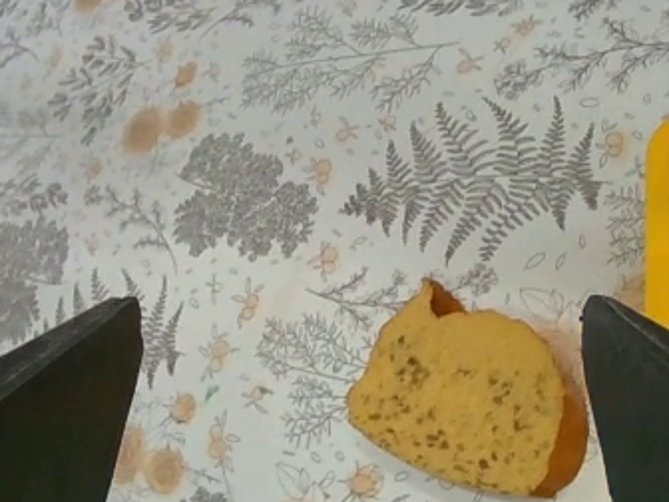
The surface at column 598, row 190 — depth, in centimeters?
around 39.9 cm
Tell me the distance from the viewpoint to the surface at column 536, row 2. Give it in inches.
around 17.7 in
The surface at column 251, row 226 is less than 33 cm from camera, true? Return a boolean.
false
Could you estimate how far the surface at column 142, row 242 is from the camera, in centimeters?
around 56.7 cm
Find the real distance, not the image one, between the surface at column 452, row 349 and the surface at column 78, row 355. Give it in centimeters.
around 29.1 cm
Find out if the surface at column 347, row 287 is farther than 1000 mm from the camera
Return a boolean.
false
